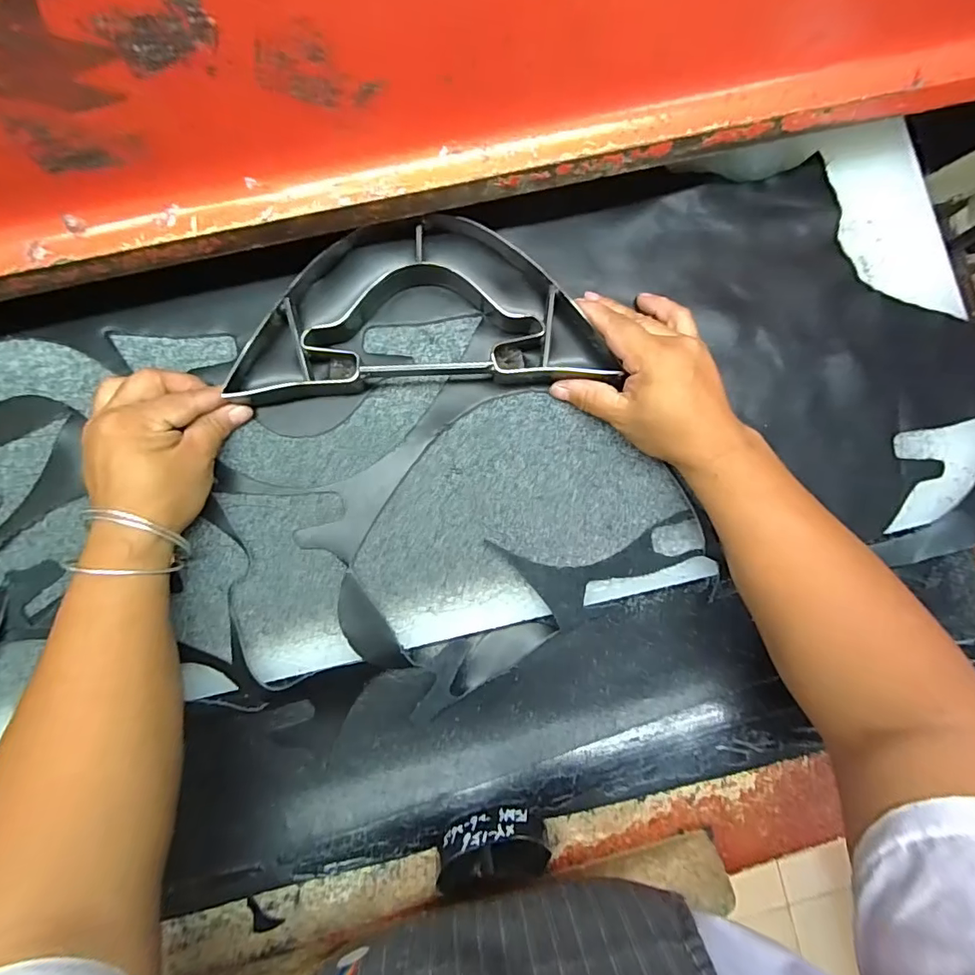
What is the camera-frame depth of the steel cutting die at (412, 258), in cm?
35.6
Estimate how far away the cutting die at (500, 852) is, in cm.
34.4
